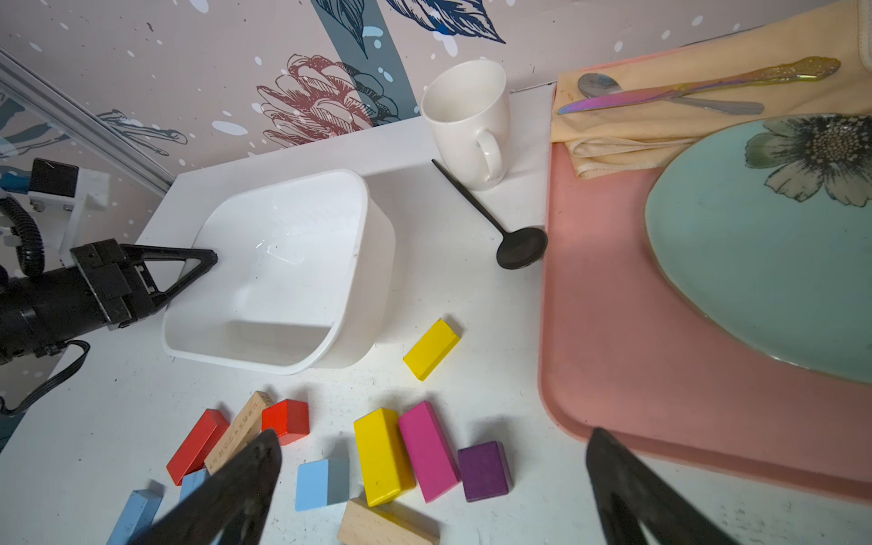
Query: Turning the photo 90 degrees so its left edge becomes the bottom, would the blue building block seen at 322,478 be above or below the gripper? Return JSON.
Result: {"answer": "below"}
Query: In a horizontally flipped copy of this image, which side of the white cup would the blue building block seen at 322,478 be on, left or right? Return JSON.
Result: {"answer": "right"}
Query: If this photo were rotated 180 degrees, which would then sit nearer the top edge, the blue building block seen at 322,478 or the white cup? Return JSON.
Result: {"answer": "the blue building block"}
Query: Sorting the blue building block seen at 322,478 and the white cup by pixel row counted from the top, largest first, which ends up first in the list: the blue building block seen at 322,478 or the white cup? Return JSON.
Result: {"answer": "the blue building block"}
